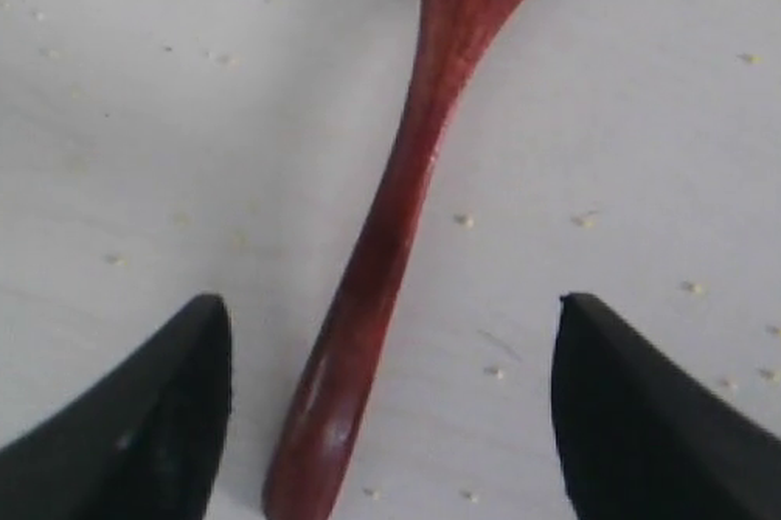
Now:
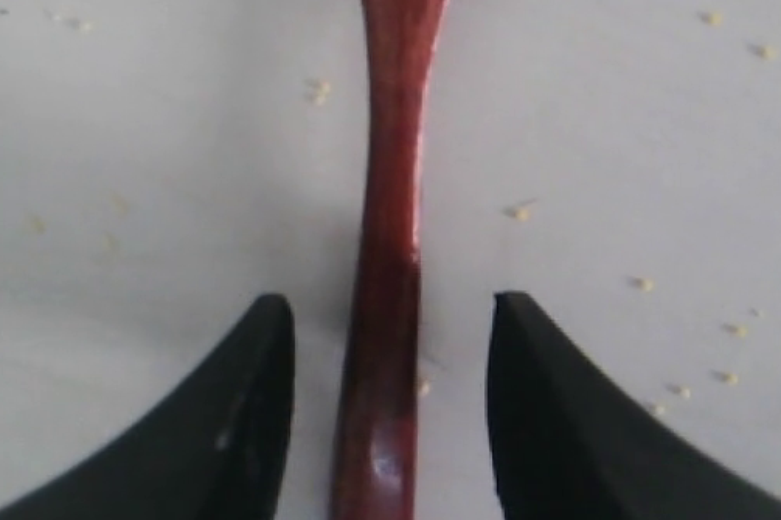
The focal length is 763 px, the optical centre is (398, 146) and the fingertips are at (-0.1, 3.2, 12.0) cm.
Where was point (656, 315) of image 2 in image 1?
[706, 316]
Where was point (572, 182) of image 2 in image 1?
[628, 196]
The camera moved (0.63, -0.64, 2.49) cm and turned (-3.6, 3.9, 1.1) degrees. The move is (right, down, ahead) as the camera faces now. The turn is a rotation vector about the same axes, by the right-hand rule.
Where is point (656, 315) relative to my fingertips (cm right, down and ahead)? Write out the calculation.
Same point in image 1: (706, 316)
Lens distortion: small
With the camera's turn undone = (706, 316) rotated by (3.6, -3.9, -1.1) degrees = (647, 258)
Parallax in y = 258 − 315 = -57 px
Pixels from centre = 258 − 146 = 112 px
Depth = (focal length × move down − pixels from centre × move ahead) / parallax = (763 × (-0.64) − 112 × 2.49) / (-57) = (-488.32 − 278.88) / (-57) = -767.2 / (-57) = 13.5 cm
Right of the camera = (x − centre x) × depth / focal length = (656 − 398) × 13.5 / 763 = 4.6 cm
Down from the camera = (y − centre y) × depth / focal length = (315 − 146) × 13.5 / 763 = 3.0 cm
From the fingertips = (right, down, depth) − fingertips = (4.6, 3.0, 13.5) − (-0.1, 3.2, 12.0) = (4.7, -0.2, 1.5) cm
Would closing now pinch that exact spot? maybe
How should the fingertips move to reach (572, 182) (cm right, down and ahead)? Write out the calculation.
Same point in image 1: (628, 196)
Lens distortion: small
With the camera's turn undone = (628, 196) rotated by (3.6, -3.9, -1.1) degrees = (572, 144)
Parallax in y = 144 − 182 = -38 px
Pixels from centre = 144 − 146 = -2 px
Depth = (focal length × move down − pixels from centre × move ahead) / parallax = (763 × (-0.64) − (-2) × 2.49) / (-38) = (-488.32 − (-4.98)) / (-38) = -483.34 / (-38) = 12.7 cm
Right of the camera = (x − centre x) × depth / focal length = (572 − 398) × 12.7 / 763 = 2.9 cm
Down from the camera = (y − centre y) × depth / focal length = (182 − 146) × 12.7 / 763 = 0.6 cm
From the fingertips = (right, down, depth) − fingertips = (2.9, 0.6, 12.7) − (-0.1, 3.2, 12.0) = (3.0, -2.6, 0.7) cm
Would closing now pinch that exact spot? no
